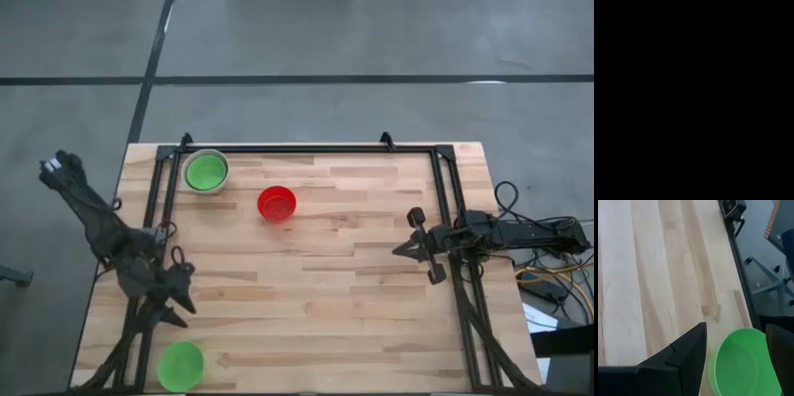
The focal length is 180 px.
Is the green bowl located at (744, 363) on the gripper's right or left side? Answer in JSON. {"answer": "right"}
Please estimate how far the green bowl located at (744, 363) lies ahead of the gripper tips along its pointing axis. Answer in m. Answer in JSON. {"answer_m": 0.148}
